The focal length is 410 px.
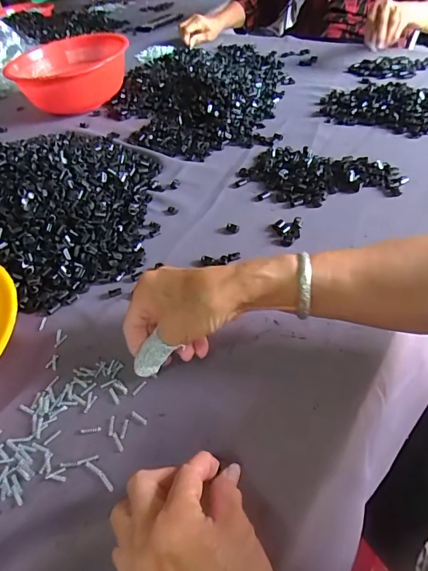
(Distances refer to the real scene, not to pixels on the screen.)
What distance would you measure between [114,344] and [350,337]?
0.226m

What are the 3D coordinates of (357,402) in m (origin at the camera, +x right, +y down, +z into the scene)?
(0.120, 0.098, 0.341)

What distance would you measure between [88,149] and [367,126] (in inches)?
17.19

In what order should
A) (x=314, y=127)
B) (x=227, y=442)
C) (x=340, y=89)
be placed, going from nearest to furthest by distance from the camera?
(x=227, y=442)
(x=314, y=127)
(x=340, y=89)

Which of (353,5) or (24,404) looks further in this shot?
(353,5)

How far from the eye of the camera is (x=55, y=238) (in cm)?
47.5

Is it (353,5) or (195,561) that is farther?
(353,5)

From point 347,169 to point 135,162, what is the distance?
1.006 ft

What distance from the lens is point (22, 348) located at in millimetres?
398

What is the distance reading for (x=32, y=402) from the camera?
14.09 inches

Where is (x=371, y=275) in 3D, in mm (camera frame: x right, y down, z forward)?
(116, -7, 301)

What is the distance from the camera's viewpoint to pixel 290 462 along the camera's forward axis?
312mm

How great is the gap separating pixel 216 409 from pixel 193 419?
0.021 meters

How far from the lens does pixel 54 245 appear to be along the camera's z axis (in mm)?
472

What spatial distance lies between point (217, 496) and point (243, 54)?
0.963 meters

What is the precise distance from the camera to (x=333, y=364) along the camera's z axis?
0.367 meters

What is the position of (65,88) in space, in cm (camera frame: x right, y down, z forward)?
(-26.1, -34.5, 72.1)

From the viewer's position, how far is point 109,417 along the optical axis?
0.342m

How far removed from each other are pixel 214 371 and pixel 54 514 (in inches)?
6.32

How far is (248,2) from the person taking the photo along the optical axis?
112.5cm

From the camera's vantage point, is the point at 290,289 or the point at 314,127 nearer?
the point at 290,289

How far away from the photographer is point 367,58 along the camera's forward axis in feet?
2.820

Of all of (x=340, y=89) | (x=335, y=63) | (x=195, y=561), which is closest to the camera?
(x=195, y=561)
